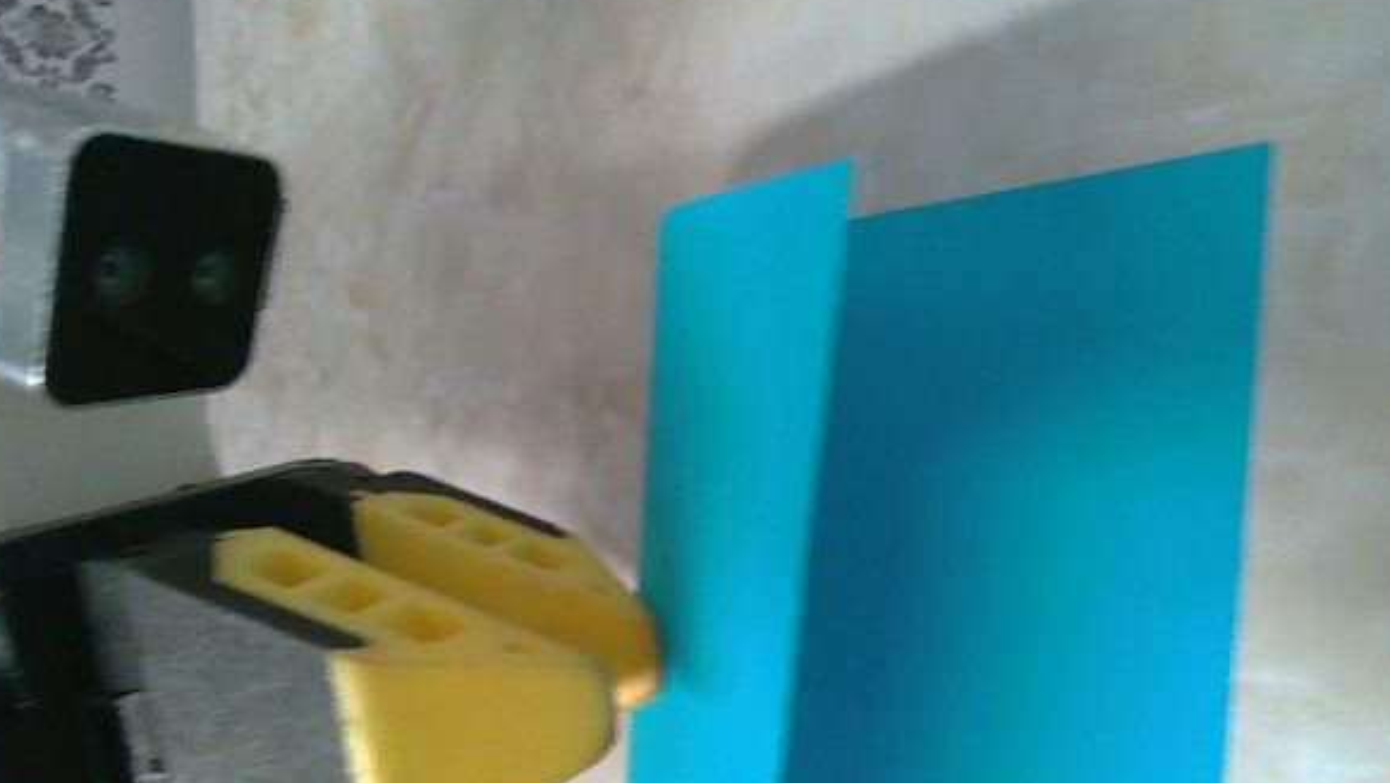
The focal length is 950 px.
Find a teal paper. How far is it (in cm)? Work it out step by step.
Pixel: (941, 549)
Edges: (645, 593), (1233, 629)
Size in the image = √((1233 − 645)² + (629 − 593)²) = 589 px
Physical size ≈ 9.1 cm
Distance from the camera = focal length × physical size / size in the image = 950 × 9.1 / 589 = 14.7 cm
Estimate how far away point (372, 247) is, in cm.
36.3
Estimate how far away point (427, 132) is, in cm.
31.8
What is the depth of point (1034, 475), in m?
0.148
